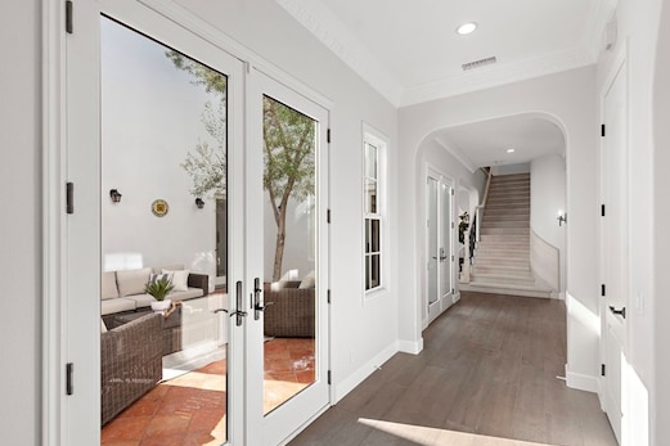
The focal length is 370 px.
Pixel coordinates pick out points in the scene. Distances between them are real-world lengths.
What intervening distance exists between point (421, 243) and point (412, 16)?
2.57 meters

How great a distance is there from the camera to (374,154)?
4.00 metres

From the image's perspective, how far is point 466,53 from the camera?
11.6ft

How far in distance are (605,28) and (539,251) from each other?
709cm

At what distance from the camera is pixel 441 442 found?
8.06 ft

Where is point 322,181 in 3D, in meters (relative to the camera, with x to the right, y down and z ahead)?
(-0.11, -0.32, 2.88)

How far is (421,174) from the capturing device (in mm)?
4600

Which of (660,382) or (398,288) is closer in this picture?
(660,382)

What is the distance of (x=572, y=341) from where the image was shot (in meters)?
3.46

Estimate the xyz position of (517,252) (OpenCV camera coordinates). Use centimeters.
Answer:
(464, 76, 956)

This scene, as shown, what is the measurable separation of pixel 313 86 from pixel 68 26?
1725mm

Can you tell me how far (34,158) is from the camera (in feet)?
3.93

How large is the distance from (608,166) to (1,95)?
365 cm

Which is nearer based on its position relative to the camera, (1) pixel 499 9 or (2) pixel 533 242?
(1) pixel 499 9

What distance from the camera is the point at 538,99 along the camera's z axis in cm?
371

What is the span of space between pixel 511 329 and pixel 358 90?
409 cm

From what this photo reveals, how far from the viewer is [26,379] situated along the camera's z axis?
116cm

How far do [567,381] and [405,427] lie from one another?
5.93 feet

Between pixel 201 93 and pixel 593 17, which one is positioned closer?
pixel 201 93

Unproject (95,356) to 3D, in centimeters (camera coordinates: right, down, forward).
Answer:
(-93, 52, 136)

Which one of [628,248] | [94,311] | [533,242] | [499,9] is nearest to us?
[94,311]

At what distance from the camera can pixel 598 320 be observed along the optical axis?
333 cm

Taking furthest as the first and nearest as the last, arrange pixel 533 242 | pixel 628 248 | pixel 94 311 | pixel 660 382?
pixel 533 242 → pixel 628 248 → pixel 660 382 → pixel 94 311
